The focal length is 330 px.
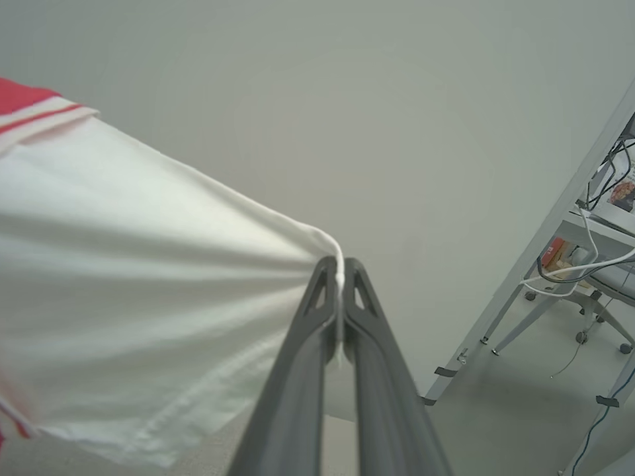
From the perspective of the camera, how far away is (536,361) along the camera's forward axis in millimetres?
1634

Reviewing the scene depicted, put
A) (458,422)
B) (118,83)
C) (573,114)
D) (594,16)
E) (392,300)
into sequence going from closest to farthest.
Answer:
(594,16) < (573,114) < (118,83) < (392,300) < (458,422)

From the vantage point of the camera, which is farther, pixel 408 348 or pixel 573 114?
pixel 408 348

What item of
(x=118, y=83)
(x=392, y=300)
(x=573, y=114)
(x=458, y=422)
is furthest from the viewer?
(x=458, y=422)

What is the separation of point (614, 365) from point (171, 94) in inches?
101.46

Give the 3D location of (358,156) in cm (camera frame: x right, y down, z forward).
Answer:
(6.2, -12.1, 47.7)

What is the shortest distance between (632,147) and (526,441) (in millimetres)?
1098

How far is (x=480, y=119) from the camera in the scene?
409 mm

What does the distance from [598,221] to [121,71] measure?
2.797 feet

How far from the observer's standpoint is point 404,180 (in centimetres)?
47.8

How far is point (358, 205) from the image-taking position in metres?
0.516

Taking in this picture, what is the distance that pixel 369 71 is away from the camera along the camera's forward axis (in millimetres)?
407

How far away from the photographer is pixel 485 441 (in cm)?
108.6

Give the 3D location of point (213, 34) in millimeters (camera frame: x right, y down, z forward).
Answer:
(-135, -265, 420)

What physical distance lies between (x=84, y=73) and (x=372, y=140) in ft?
1.416

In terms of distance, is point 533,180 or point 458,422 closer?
point 533,180

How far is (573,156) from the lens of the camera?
411 mm

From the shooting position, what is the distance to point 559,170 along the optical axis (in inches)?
16.59

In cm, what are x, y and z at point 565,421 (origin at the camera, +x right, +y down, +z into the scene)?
(104.5, 77.4, 129.3)

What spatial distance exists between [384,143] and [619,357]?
249.2cm

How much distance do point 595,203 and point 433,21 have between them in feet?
1.570

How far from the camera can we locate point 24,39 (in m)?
0.455

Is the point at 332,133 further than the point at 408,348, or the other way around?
the point at 408,348
